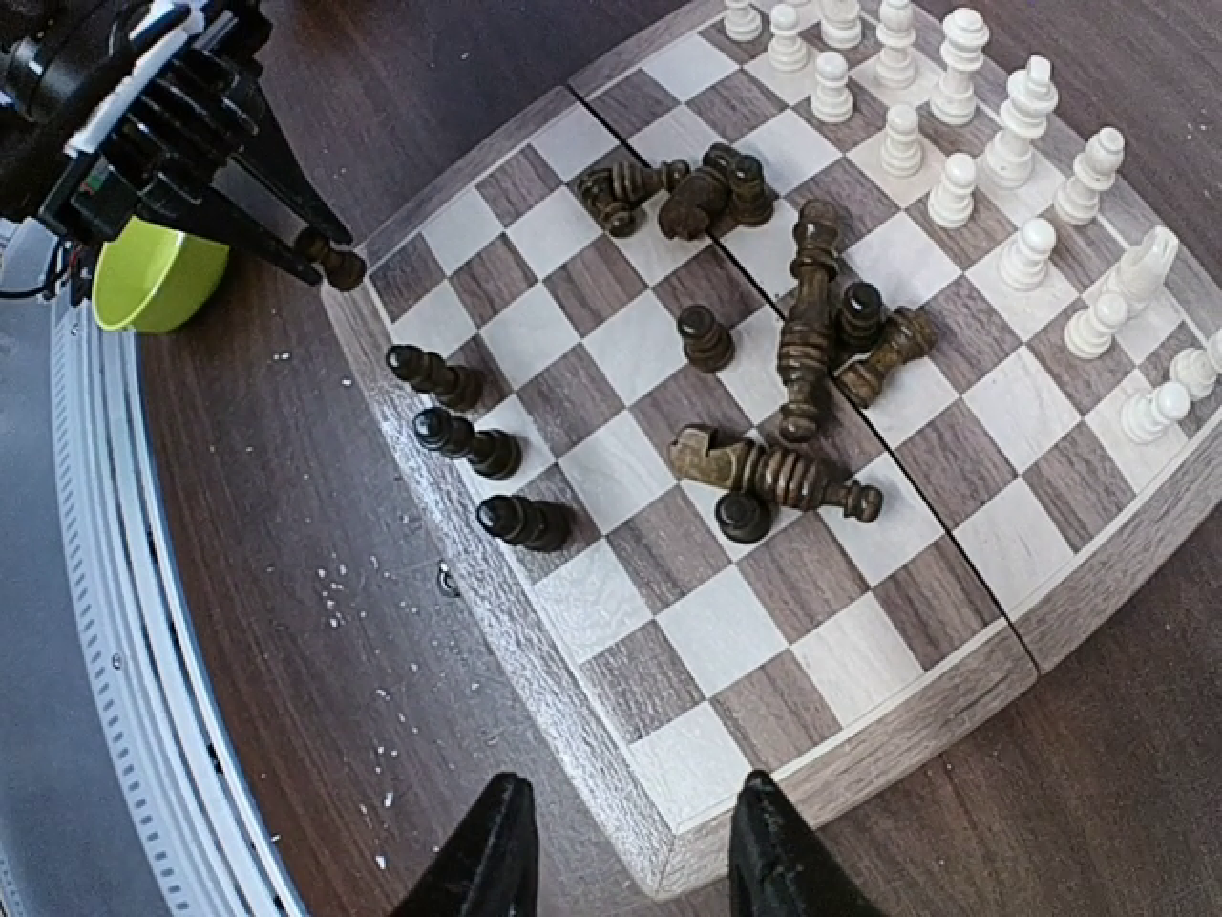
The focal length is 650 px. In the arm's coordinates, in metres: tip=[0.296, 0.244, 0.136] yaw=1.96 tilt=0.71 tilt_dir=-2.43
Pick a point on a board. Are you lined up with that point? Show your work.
Board: pixel (676, 658)
Going straight down, the gripper lands at: (719, 711)
Error right in the picture: about -0.012 m
Error up in the picture: about 0.017 m
Picture right, in the arm's axes = (cos(yaw), sin(yaw)) = (cos(1.96), sin(1.96)) = (-0.379, 0.925)
Picture up, in the arm's axes = (-sin(yaw), cos(yaw)) = (-0.925, -0.379)
Move = error right * picture right + error up * picture up = -0.012 * (-0.379, 0.925) + 0.017 * (-0.925, -0.379) = (-0.011, -0.018) m
New position = tip + move = (0.296, 0.244) + (-0.011, -0.018) = (0.285, 0.226) m
Distance to move = sqrt((-0.011)^2 + (-0.018)^2) = 0.021 m
Lined up (within 0.02 m)? 0.021 >= 0.02, so no
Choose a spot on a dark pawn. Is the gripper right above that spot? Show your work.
Dark pawn: pixel (524, 524)
Going straight down, the gripper lands at: (719, 711)
Error right in the picture: about -0.049 m
Error up in the picture: about 0.056 m
Picture right, in the arm's axes = (cos(yaw), sin(yaw)) = (cos(1.96), sin(1.96)) = (-0.379, 0.925)
Picture up, in the arm's axes = (-sin(yaw), cos(yaw)) = (-0.925, -0.379)
Move = error right * picture right + error up * picture up = -0.049 * (-0.379, 0.925) + 0.056 * (-0.925, -0.379) = (-0.033, -0.067) m
New position = tip + move = (0.296, 0.244) + (-0.033, -0.067) = (0.263, 0.177) m
Distance to move = sqrt((-0.033)^2 + (-0.067)^2) = 0.075 m
Lined up (within 0.02 m)? 0.075 >= 0.02, so no
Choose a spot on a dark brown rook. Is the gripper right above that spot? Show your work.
Dark brown rook: pixel (909, 335)
Going straight down, the gripper lands at: (719, 711)
Error right in the picture: about 0.066 m
Error up in the picture: about 0.105 m
Picture right, in the arm's axes = (cos(yaw), sin(yaw)) = (cos(1.96), sin(1.96)) = (-0.379, 0.925)
Picture up, in the arm's axes = (-sin(yaw), cos(yaw)) = (-0.925, -0.379)
Move = error right * picture right + error up * picture up = 0.066 * (-0.379, 0.925) + 0.105 * (-0.925, -0.379) = (-0.122, 0.021) m
New position = tip + move = (0.296, 0.244) + (-0.122, 0.021) = (0.174, 0.265) m
Distance to move = sqrt((-0.122)^2 + 0.021^2) = 0.124 m
Lined up (within 0.02 m)? 0.124 >= 0.02, so no
